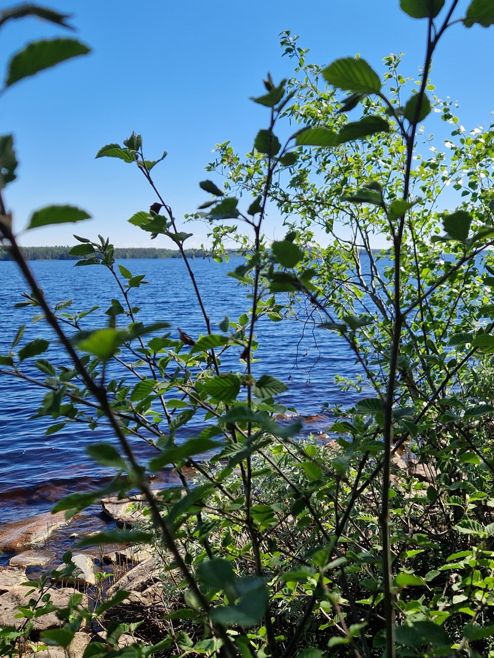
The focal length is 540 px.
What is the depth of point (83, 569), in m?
5.715
